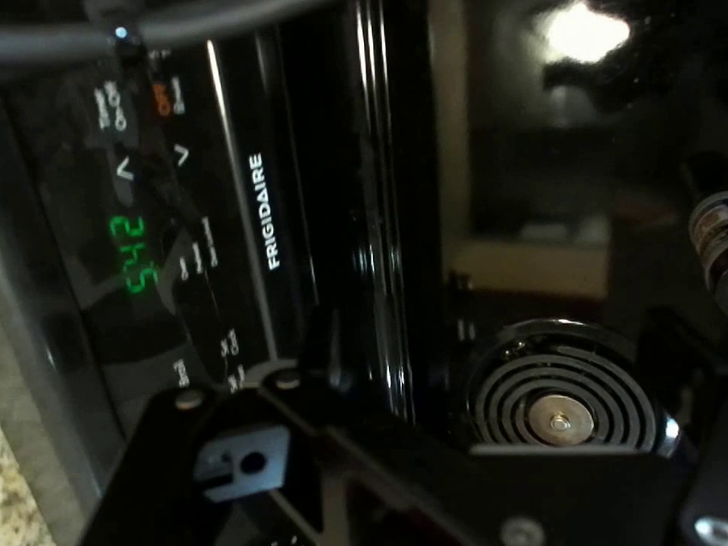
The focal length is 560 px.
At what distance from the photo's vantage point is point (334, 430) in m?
0.092

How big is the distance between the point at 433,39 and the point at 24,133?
0.910 feet

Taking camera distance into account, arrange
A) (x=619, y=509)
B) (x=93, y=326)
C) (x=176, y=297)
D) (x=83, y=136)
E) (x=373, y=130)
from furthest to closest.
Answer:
1. (x=373, y=130)
2. (x=176, y=297)
3. (x=93, y=326)
4. (x=83, y=136)
5. (x=619, y=509)

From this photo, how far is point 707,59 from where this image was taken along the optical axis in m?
0.337

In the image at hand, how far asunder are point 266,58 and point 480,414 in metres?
0.356

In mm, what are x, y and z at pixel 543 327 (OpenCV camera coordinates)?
(147, 45, 450)

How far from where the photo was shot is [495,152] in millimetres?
412

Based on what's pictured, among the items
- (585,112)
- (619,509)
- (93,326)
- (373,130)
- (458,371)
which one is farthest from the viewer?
(458,371)

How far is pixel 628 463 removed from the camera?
9.3 centimetres

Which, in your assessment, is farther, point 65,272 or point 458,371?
point 458,371

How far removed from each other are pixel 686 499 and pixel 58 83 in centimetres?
23.8

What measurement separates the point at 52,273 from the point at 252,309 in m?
0.107

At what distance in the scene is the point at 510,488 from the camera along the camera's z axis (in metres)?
0.078

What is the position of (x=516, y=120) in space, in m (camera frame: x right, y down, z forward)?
(0.110, -0.110, 0.397)

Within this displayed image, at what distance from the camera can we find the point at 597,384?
0.444m

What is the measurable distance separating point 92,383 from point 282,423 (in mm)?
182

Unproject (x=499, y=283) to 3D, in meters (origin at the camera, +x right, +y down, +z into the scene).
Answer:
(0.112, 0.008, 0.454)

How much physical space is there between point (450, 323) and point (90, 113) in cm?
33.6

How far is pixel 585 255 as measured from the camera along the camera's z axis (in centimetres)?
41.8

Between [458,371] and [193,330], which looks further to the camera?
[458,371]

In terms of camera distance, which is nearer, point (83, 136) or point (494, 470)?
point (494, 470)

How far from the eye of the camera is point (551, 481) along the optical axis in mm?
88

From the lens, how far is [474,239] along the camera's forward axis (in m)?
0.447
